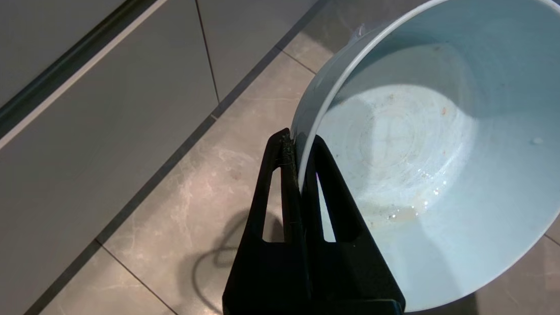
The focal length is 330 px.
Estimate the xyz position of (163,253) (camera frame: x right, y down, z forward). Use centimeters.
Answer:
(-23.8, 19.5, 65.9)

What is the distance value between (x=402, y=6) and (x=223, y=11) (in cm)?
61.6

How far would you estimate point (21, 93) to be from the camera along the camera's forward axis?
27.6cm

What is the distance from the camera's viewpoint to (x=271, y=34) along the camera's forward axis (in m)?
0.653

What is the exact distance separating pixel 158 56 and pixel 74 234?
1.001 feet

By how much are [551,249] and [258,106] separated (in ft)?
2.316

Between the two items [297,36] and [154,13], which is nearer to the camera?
[154,13]

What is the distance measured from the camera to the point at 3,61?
0.800 feet

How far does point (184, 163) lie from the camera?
2.370ft

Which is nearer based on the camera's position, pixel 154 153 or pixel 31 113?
pixel 31 113

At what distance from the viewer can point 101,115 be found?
0.376 meters

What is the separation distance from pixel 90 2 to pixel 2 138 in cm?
14.5

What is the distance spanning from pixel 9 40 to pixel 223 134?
51.5 centimetres

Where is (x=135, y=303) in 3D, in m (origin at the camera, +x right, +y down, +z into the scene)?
(-0.283, 0.283, 0.625)

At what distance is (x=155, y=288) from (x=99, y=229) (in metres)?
0.176

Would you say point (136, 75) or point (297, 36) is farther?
point (297, 36)

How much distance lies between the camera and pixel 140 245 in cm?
66.1

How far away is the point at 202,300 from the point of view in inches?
25.15

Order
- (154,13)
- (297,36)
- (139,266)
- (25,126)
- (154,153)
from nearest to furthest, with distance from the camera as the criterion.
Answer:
(25,126) < (154,13) < (154,153) < (139,266) < (297,36)

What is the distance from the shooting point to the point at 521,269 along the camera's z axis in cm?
70.3

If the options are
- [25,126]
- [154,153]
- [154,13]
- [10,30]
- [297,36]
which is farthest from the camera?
[297,36]

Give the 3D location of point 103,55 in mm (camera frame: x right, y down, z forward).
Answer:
(-177, -102, 321)

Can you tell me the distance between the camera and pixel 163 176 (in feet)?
2.337
